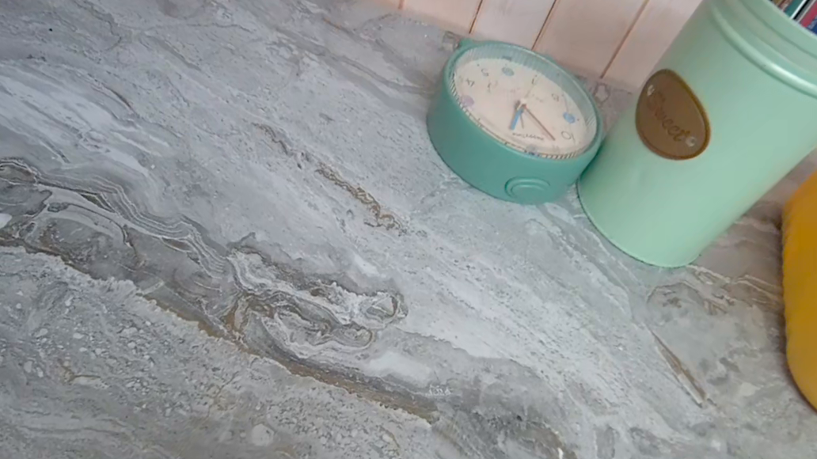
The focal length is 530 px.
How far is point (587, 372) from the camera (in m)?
0.313
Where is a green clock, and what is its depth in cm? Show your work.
Pixel: (516, 124)
Edge pixels: (440, 87), (589, 161)
Apparent size = √((589 − 440)² + (161 − 87)²) = 166 px
True size ≈ 11.0 cm
Depth = focal length × true size ÷ apparent size = 530 × 11.0 ÷ 166 = 35.1 cm
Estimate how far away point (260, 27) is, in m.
0.404
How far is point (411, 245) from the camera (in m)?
0.330
